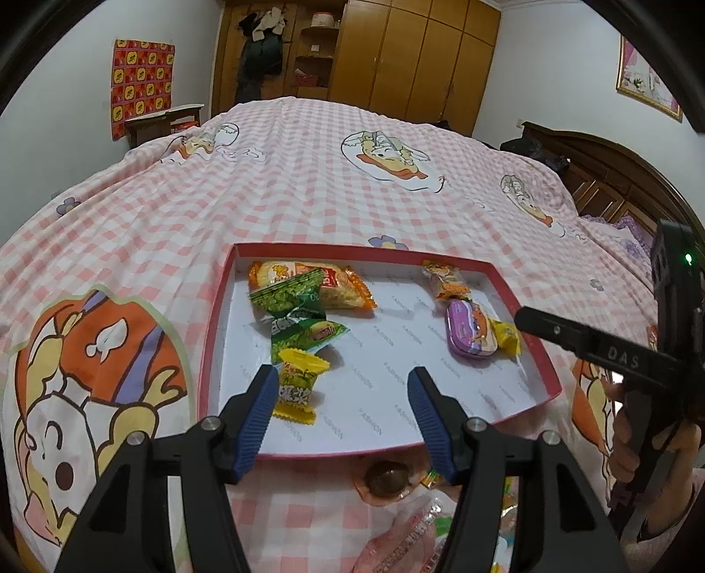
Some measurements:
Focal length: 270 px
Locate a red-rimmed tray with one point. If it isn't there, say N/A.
column 536, row 348
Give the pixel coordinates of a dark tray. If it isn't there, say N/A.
N/A
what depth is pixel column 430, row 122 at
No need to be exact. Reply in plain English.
The estimated depth of pixel column 430, row 122 from the camera is 2316 mm.
